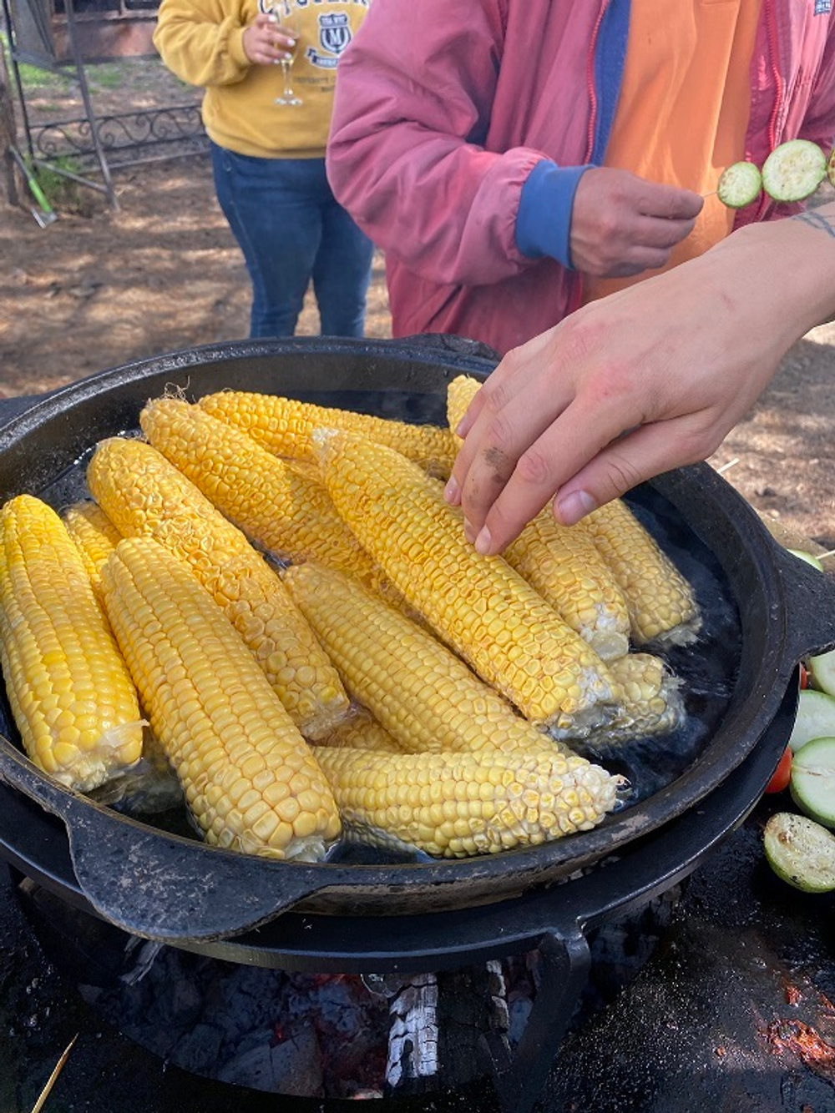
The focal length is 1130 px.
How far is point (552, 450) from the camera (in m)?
1.019
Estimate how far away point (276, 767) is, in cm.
102.8
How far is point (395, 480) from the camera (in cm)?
132.4
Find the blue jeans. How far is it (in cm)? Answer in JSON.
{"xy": [294, 242], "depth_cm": 254.2}
